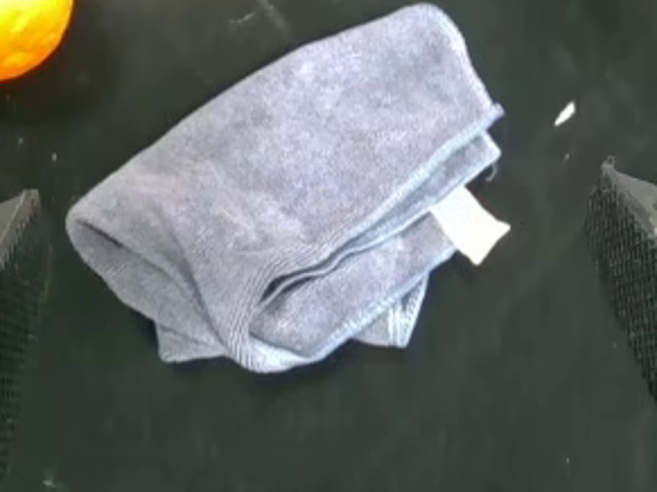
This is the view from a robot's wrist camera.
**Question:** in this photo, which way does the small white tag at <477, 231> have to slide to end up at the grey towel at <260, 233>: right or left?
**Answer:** Left.

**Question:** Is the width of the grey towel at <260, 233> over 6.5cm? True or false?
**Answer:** True.

